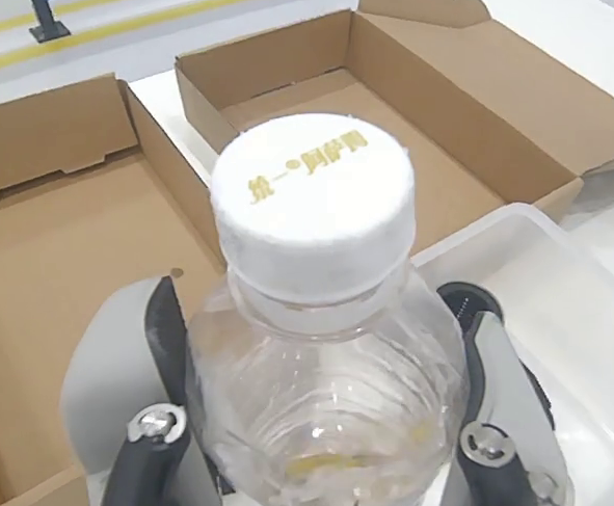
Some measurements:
viewer distance to the white ridged cap near column 315, row 204 (millimeters) = 82
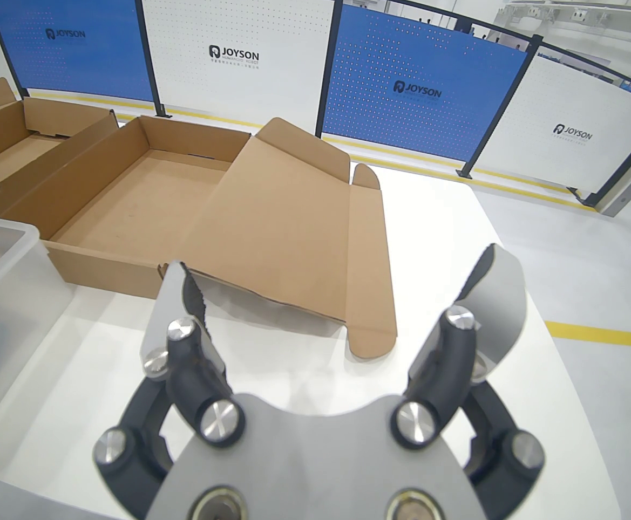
viewer distance to the white table near column 436, row 233 (millimeters) = 450
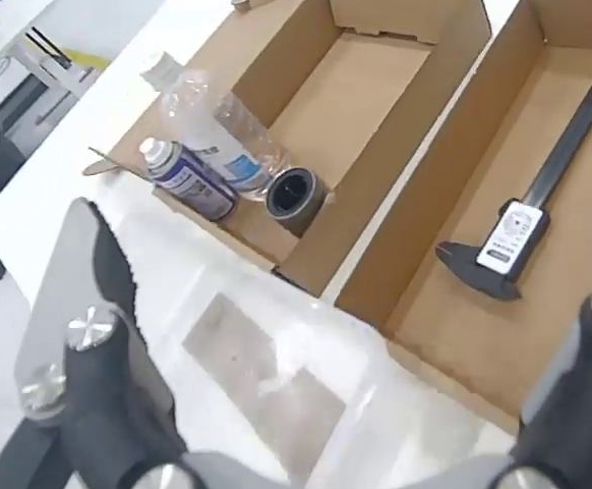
viewer distance to the black caliper near column 541, row 200 (millimeters) = 342
